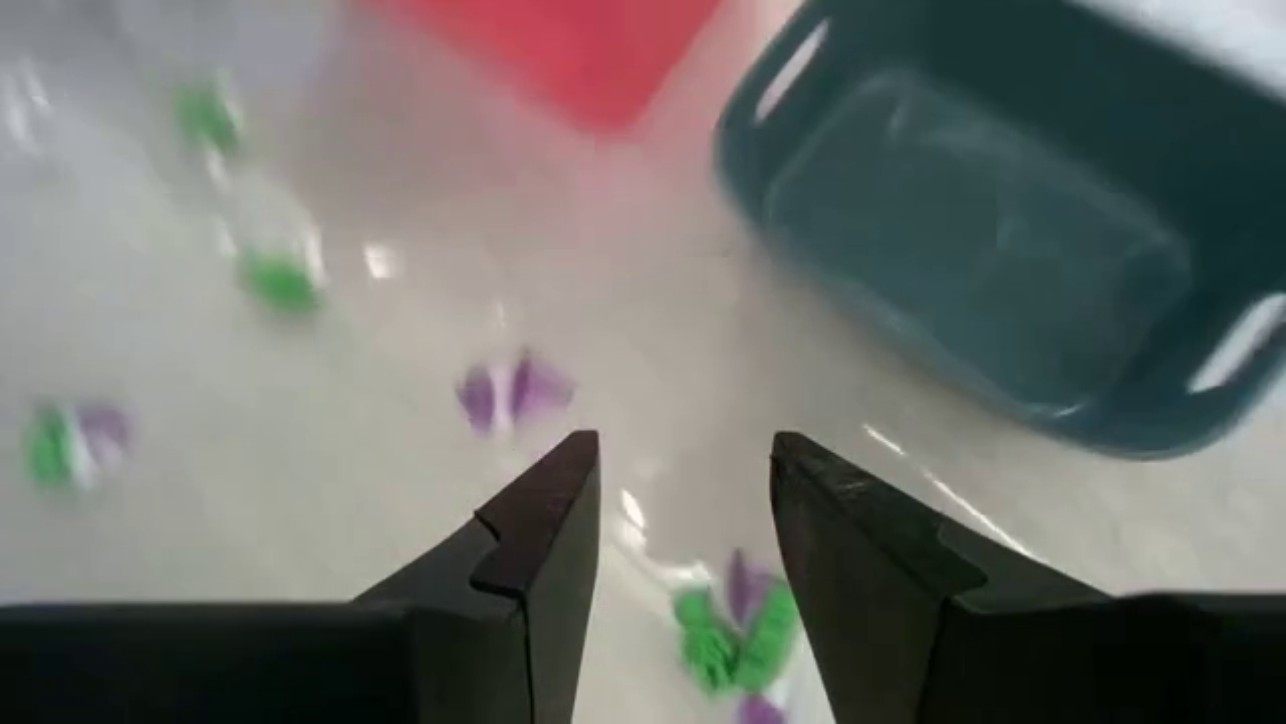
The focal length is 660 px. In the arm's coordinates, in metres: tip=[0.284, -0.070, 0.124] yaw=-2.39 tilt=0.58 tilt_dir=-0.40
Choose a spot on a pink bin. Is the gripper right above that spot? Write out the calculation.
Pink bin: at (587, 51)
Spot straight below the gripper: (763, 468)
Gap right in the image: about -0.067 m
Gap up in the image: about 0.170 m
Image right, in the arm's axes = (cos(yaw), sin(yaw)) = (cos(-2.39), sin(-2.39)) = (-0.731, -0.683)
Image up, in the arm's axes = (-sin(yaw), cos(yaw)) = (0.683, -0.731)
Move = gap right * image right + gap up * image up = -0.067 * (-0.731, -0.683) + 0.170 * (0.683, -0.731) = (0.165, -0.079) m
New position = tip + move = (0.284, -0.070) + (0.165, -0.079) = (0.449, -0.149) m
Length of the move = sqrt(0.165^2 + (-0.079)^2) = 0.183 m
Lined up (within 0.02 m)? 0.183 >= 0.02, so no
